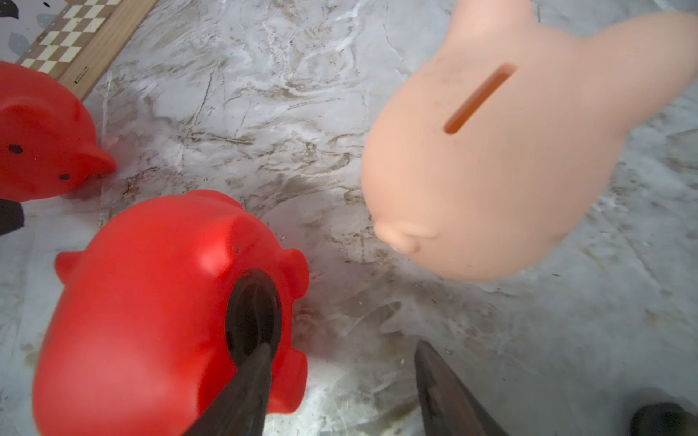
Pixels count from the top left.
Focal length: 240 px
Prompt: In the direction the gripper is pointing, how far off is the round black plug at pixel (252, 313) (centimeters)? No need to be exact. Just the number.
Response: 1

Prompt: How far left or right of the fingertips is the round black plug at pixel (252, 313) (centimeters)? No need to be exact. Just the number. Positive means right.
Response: -4

